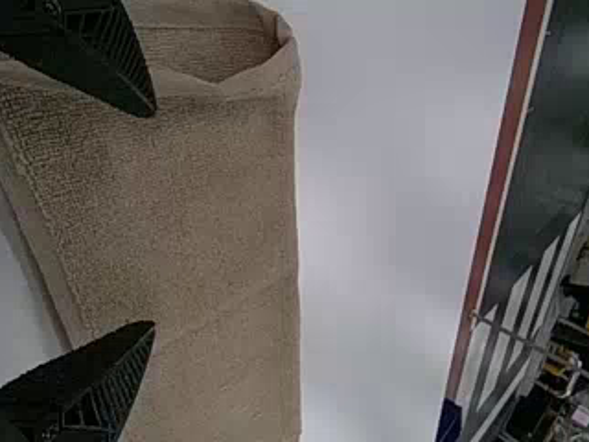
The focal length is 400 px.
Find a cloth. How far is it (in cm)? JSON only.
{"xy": [153, 205], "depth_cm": 22.8}
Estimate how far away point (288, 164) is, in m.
0.291
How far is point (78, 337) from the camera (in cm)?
22.3
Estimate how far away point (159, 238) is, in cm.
23.8
